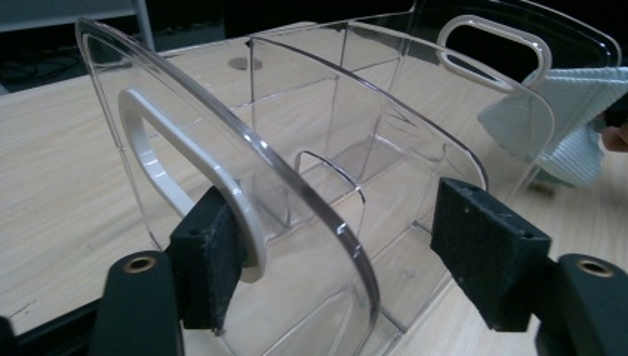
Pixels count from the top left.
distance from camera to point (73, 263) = 0.20 m
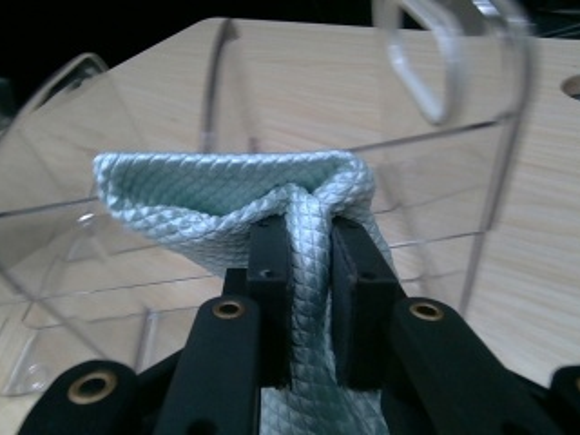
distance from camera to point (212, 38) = 0.57 m
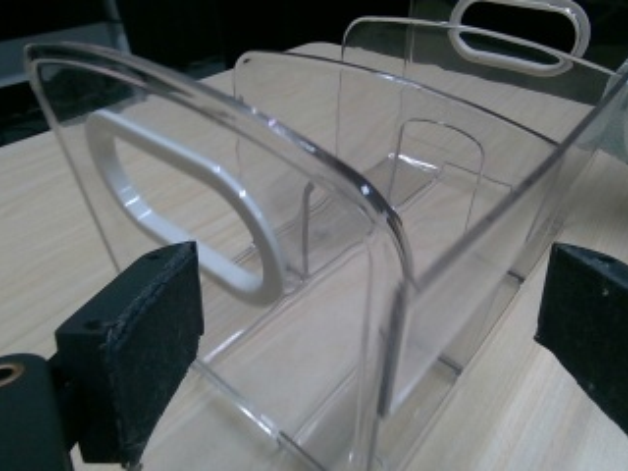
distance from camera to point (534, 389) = 0.19 m
